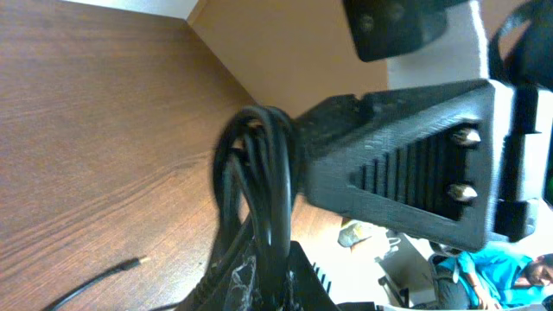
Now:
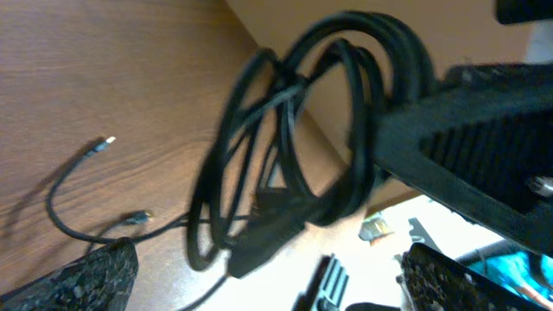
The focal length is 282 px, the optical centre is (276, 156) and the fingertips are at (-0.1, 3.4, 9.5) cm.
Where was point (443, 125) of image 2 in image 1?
[367, 158]
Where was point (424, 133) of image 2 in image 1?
[352, 168]
